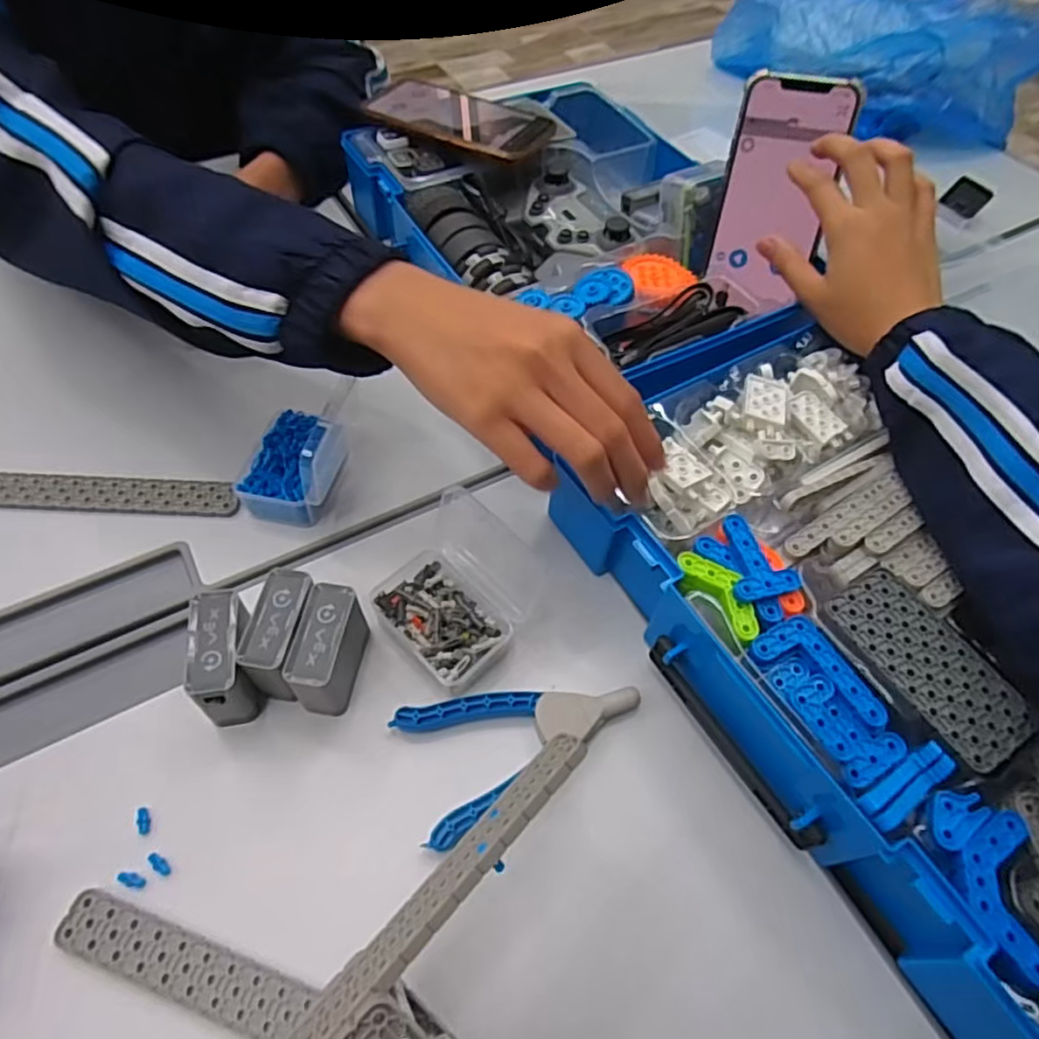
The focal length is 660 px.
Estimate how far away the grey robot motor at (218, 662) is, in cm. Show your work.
Edge pixels: (203, 592), (231, 726)
Physical span parallel to the image plane: about 7.3 cm
Span in the image = sqrt((231 - 203)^2 + (726 - 592)^2) = 137 px
Distance from the camera = focal length * physical span / span in the image = 660 * 7.3 / 137 = 35.2 cm
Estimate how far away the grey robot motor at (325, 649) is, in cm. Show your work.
Edge pixels: (347, 586), (309, 711)
Physical span parallel to the image plane: about 7.0 cm
Span in the image = sqrt((347 - 309)^2 + (711 - 586)^2) = 131 px
Distance from the camera = focal length * physical span / span in the image = 660 * 7.0 / 131 = 35.3 cm
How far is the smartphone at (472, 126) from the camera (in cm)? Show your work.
Edge pixels: (374, 97), (548, 145)
Physical span parallel to the image plane: about 15.6 cm
Span in the image = sqrt((548 - 374)^2 + (145 - 97)^2) = 180 px
Distance from the camera = focal length * physical span / span in the image = 660 * 15.6 / 180 = 57.2 cm
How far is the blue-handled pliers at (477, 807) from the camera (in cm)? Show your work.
Edge pixels: (424, 845), (636, 691)
Physical span parallel to the image plane: about 14.1 cm
Span in the image = sqrt((636 - 424)^2 + (845 - 691)^2) = 262 px
Distance from the camera = focal length * physical span / span in the image = 660 * 14.1 / 262 = 35.5 cm
